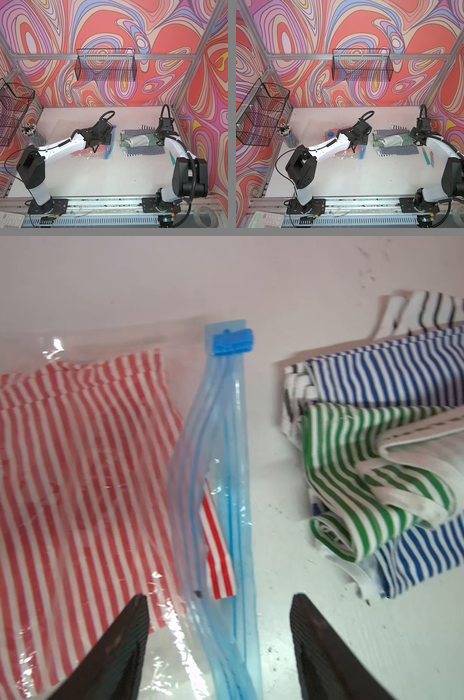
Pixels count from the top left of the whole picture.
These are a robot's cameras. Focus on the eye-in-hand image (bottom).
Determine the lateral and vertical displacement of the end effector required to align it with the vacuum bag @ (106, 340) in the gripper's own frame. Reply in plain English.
Correction is 3.9 inches to the left and 3.0 inches up.

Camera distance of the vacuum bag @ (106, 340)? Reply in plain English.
9.3 inches or so.

